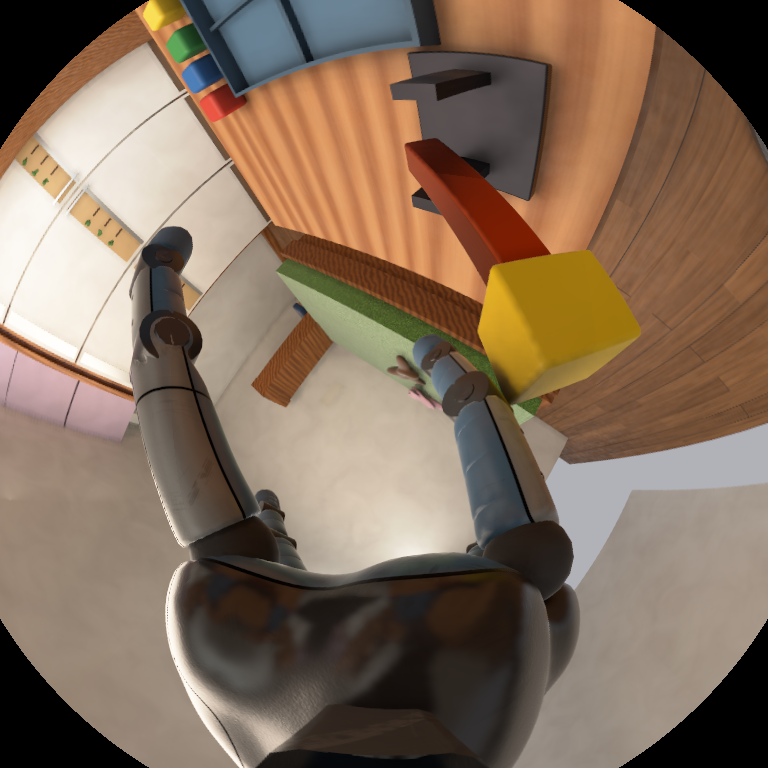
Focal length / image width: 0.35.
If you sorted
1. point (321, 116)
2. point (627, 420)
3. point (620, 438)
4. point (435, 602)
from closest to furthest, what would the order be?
point (435, 602) < point (321, 116) < point (627, 420) < point (620, 438)

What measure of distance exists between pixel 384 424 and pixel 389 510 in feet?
2.92

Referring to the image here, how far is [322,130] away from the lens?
0.21 m

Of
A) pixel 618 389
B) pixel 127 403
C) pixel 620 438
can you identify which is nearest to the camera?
pixel 618 389

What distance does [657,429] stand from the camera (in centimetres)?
115.8

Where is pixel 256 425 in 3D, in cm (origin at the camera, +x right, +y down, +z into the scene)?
(-158.3, 51.5, 309.0)

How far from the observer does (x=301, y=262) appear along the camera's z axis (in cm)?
182.1

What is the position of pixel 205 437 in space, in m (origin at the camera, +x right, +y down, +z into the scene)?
(-0.034, 0.010, 0.044)

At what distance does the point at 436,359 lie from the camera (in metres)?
0.11

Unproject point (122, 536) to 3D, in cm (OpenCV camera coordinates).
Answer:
(-187.3, 109.2, 106.1)

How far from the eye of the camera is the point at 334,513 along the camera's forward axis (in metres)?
2.59

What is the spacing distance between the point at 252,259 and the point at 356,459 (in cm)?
256.1

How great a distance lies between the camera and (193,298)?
6.164 feet

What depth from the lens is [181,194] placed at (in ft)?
4.14

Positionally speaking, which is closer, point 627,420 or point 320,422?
point 627,420

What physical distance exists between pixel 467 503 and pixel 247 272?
3.48 m

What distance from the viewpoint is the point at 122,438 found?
1.89m

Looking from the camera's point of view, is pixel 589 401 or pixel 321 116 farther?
pixel 589 401

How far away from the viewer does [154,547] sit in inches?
49.23

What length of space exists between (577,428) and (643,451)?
0.70 metres

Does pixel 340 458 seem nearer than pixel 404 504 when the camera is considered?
No

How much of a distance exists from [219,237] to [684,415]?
3.59m

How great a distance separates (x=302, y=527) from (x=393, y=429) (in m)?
1.49
